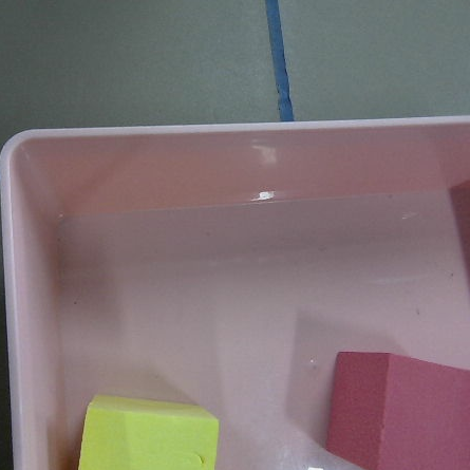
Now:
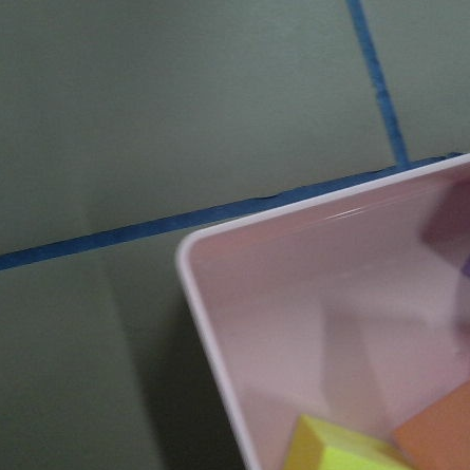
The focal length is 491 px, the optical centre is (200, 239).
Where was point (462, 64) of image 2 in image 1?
[361, 92]
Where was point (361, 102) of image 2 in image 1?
[265, 104]
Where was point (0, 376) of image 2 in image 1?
out of view
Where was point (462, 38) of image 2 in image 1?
[363, 70]
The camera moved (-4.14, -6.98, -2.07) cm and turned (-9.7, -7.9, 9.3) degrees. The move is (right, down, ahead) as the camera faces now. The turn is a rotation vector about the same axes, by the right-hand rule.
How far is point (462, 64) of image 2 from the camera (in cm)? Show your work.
Match in image 1: (361, 92)
Lens distortion: small
With the camera's turn undone = (361, 92) rotated by (9.7, 7.9, -9.3) degrees = (418, -50)
Disparity in y = -50 − 64 = -114 px
Pixels from centre = -50 − 239 = -289 px
Depth = (focal length × move down − pixels from centre × move ahead) ÷ disparity = (491 × (-6.98) − (-289) × (-2.07)) ÷ (-114) = (-3427.18 − 598.23) ÷ (-114) = -4025.41 ÷ (-114) = 35.3 cm
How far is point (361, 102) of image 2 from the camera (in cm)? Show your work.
Match in image 1: (265, 104)
Lens distortion: small
With the camera's turn undone = (265, 104) rotated by (9.7, 7.9, -9.3) degrees = (310, -11)
Disparity in y = -11 − 102 = -113 px
Pixels from centre = -11 − 239 = -250 px
Depth = (focal length × move down − pixels from centre × move ahead) ÷ disparity = (491 × (-6.98) − (-250) × (-2.07)) ÷ (-113) = (-3427.18 − 517.5) ÷ (-113) = -3944.68 ÷ (-113) = 34.9 cm
